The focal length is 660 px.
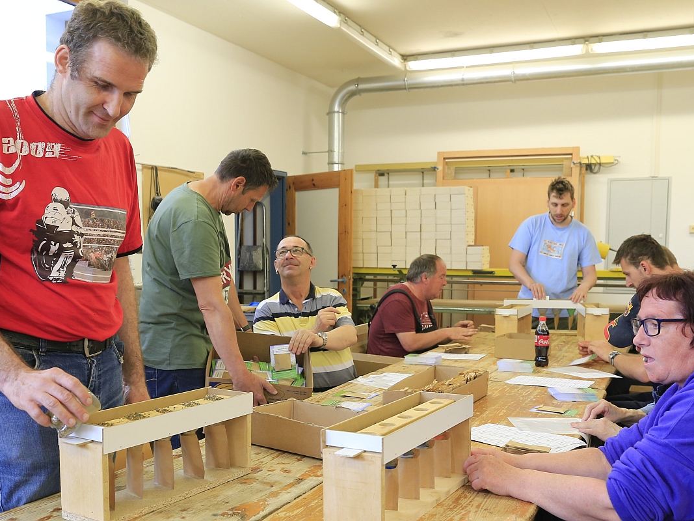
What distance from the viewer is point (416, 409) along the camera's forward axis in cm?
143

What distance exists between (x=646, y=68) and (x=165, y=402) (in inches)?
261

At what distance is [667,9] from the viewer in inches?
241

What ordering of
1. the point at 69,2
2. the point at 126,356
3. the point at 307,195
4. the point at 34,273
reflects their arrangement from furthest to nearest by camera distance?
the point at 307,195 → the point at 69,2 → the point at 126,356 → the point at 34,273

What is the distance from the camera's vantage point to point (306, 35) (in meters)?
6.13

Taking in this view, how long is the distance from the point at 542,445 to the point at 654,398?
3.28 feet

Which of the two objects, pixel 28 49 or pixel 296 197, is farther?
pixel 296 197

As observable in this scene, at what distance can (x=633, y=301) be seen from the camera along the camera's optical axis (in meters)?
3.26

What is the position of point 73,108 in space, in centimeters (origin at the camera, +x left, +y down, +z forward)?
(58, -32, 137)

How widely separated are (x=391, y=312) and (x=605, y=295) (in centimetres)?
436

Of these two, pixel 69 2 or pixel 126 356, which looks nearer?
pixel 126 356

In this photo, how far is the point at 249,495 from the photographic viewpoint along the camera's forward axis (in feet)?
4.43

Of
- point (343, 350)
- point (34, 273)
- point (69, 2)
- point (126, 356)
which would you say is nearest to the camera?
point (34, 273)

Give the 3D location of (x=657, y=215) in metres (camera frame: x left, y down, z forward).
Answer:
(-3.19, -0.46, 7.16)

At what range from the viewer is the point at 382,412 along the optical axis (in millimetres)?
1369

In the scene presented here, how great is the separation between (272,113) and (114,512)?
6184 mm

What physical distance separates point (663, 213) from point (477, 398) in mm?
5591

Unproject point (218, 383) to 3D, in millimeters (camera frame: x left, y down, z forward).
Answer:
(521, 494, 2638)

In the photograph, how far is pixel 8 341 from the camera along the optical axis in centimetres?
130

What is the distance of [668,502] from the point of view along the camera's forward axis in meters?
1.36

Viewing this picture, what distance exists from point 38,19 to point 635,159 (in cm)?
589

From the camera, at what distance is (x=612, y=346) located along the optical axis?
3428mm
